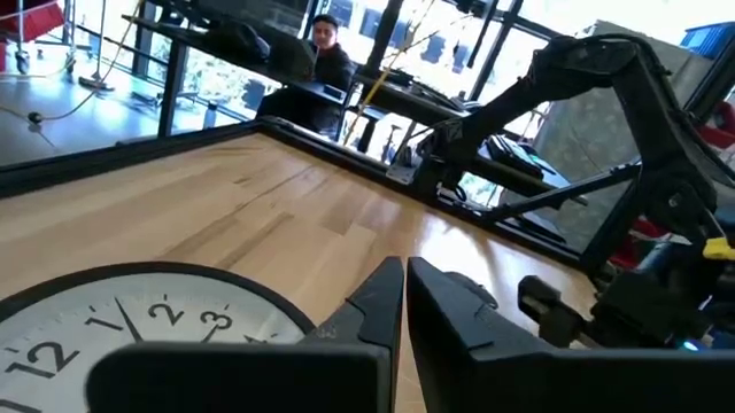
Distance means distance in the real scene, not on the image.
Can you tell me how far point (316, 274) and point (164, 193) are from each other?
18.3 centimetres

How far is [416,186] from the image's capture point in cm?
66.1

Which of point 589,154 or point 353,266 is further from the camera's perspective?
point 589,154

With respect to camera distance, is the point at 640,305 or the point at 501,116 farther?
the point at 501,116

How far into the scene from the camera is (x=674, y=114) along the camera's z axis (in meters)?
0.352

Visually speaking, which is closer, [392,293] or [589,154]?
[392,293]

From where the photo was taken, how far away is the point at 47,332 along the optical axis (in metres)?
0.214

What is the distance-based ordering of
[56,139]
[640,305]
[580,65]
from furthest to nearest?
[56,139] → [580,65] → [640,305]

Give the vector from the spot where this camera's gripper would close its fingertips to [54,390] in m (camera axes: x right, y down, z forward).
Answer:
(-0.172, 0.074, 0.079)

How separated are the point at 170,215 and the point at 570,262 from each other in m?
0.604

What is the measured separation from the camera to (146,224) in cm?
32.9

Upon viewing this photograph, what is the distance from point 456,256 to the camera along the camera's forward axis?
0.492 meters

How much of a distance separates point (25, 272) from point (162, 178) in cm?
18.1

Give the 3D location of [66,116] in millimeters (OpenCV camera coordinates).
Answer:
(-1762, -535, 2127)

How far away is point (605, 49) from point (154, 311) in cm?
51.9

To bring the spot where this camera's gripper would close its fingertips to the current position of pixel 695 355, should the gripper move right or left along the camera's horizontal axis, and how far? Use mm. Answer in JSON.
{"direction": "right", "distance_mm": 20}

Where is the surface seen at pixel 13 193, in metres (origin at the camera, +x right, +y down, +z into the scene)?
(-0.298, -0.013, 0.307)

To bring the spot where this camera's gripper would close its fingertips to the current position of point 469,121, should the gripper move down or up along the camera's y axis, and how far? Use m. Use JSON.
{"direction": "up", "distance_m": 0.164}

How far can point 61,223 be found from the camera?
0.967ft

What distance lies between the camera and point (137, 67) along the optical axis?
2.775 metres

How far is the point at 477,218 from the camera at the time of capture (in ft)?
2.090

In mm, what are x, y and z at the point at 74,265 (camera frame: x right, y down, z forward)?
(-212, 41, 263)

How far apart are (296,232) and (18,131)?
2.208 metres

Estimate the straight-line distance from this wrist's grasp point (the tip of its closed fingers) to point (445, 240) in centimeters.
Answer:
42.7

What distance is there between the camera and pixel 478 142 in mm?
620

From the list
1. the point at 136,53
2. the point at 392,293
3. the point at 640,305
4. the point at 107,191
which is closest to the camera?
the point at 392,293

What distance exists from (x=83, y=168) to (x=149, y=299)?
7.74 inches
